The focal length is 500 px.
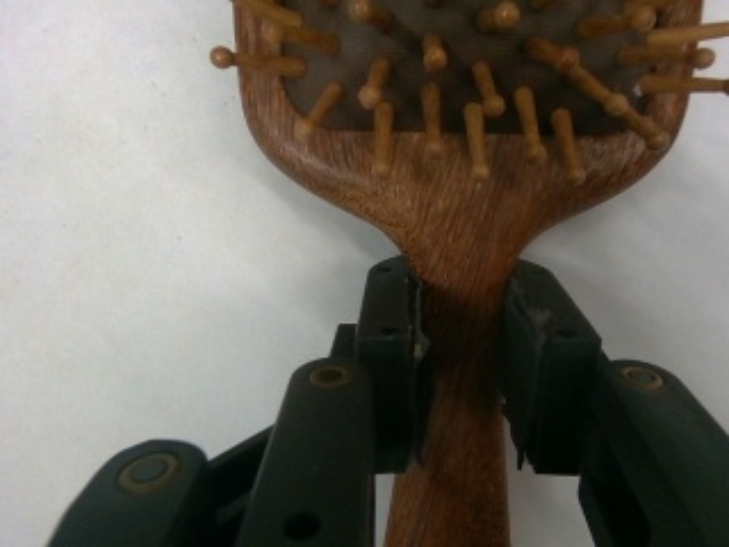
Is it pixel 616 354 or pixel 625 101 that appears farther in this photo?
pixel 616 354

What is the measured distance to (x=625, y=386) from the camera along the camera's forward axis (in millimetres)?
64

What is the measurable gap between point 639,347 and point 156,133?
0.363 ft

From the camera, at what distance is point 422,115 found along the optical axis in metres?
0.075

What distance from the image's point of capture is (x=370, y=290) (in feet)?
0.266

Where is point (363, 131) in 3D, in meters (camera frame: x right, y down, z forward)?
(0.000, -0.022, 0.077)

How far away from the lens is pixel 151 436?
111 mm

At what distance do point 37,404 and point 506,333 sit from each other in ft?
0.326

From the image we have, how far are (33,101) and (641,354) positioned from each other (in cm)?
13.6

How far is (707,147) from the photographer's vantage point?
0.319 feet

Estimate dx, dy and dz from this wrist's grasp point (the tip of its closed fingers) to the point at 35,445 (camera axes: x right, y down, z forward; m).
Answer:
(-0.089, 0.029, 0.001)

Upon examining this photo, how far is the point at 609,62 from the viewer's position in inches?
2.72

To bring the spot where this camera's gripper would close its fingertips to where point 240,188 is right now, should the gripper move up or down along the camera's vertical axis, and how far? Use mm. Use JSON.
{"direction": "up", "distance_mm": 26}

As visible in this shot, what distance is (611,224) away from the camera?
0.329 feet

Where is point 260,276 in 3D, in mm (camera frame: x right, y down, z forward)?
(-21, 1, 105)

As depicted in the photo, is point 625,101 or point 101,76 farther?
point 101,76

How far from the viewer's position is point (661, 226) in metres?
0.100

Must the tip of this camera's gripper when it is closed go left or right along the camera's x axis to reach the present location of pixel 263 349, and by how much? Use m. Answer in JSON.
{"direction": "left", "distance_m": 0.040}

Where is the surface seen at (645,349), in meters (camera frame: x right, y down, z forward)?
(0.062, 0.017, 0.104)

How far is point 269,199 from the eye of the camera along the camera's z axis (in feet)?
0.336

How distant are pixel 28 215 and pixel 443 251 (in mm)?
84

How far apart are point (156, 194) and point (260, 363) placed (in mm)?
41

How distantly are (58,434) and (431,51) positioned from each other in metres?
0.109

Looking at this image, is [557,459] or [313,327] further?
[313,327]

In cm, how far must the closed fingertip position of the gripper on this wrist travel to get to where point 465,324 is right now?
2.9
